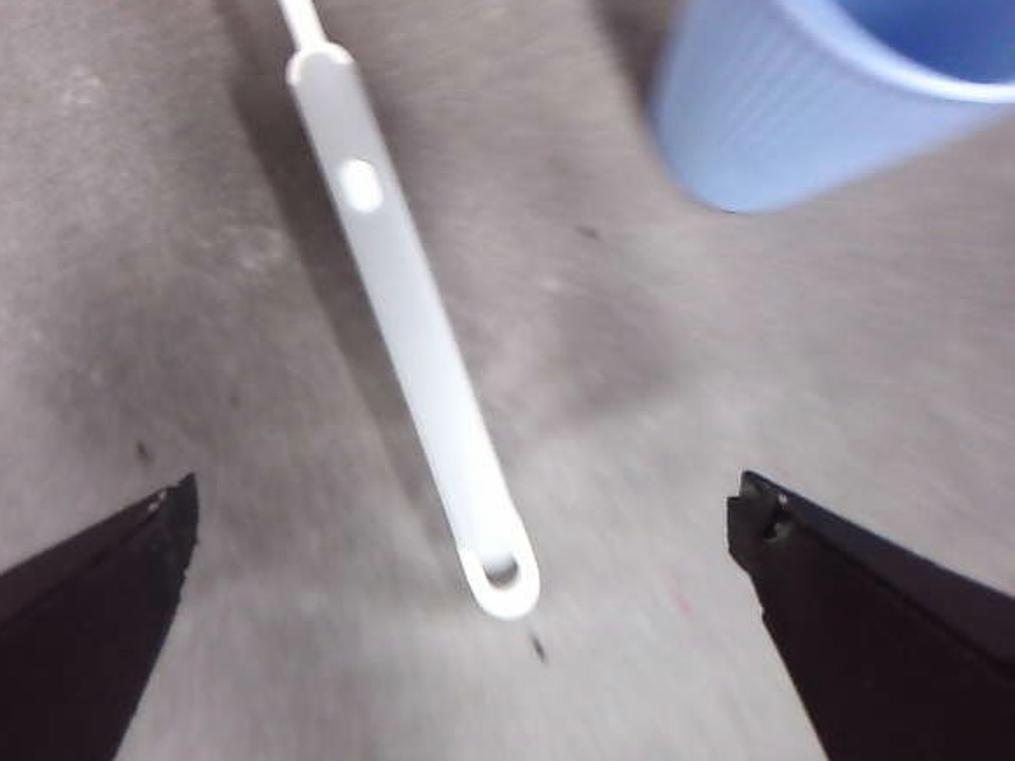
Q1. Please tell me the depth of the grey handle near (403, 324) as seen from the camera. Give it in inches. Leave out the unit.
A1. 8.7

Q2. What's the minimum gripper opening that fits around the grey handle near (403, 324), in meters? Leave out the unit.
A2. 0.018

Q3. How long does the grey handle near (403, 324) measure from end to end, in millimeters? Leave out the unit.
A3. 172

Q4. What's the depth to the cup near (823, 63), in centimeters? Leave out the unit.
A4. 15.2

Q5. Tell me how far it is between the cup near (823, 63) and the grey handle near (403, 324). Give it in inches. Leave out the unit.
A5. 4.7

